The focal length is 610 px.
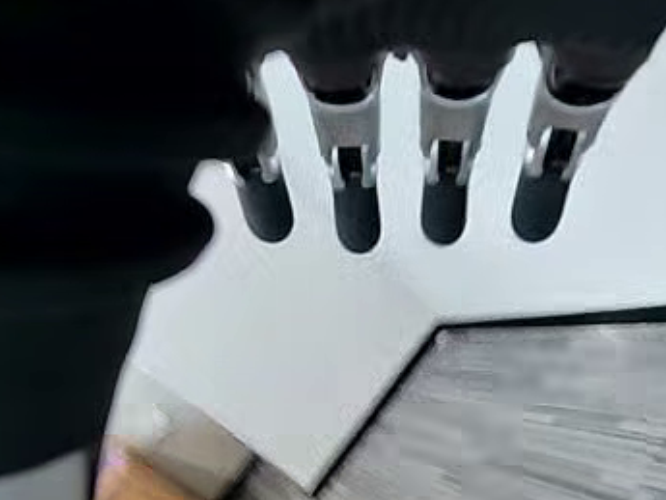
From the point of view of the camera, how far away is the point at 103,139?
57mm

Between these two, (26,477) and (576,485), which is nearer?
(26,477)

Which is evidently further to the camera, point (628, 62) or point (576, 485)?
point (576, 485)

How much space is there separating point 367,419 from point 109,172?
1589 mm

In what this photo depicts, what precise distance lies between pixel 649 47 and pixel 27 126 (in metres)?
0.078

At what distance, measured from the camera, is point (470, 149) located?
6.41 inches

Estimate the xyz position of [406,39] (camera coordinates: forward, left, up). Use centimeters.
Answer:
(8.3, -1.0, 2.7)

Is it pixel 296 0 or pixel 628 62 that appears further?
pixel 628 62

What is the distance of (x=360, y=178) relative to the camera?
172mm

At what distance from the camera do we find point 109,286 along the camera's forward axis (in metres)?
0.063

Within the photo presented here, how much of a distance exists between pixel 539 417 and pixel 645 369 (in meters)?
0.199

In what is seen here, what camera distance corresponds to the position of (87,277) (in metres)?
0.060

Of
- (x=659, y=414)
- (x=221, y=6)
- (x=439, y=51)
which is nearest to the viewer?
(x=221, y=6)

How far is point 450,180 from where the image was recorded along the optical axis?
17.3 cm

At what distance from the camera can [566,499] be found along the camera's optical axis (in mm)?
853

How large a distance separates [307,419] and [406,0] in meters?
1.526

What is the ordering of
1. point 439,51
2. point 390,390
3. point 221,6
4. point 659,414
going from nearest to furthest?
point 221,6 < point 439,51 < point 659,414 < point 390,390

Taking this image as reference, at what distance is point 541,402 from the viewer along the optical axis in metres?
1.067

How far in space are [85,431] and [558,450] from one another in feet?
3.286

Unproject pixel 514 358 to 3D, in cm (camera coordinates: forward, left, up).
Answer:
(125.7, -38.7, -22.9)

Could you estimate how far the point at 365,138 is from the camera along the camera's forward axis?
158 millimetres

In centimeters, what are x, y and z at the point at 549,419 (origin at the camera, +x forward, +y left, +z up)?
(101.3, -37.8, -29.5)
